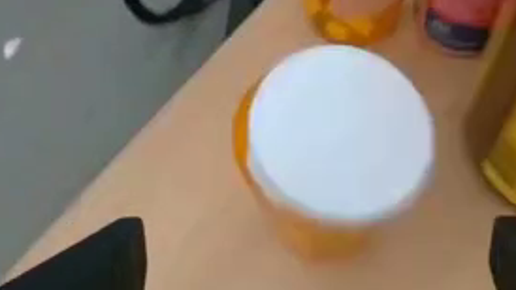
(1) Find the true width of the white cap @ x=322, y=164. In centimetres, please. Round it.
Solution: 5 cm
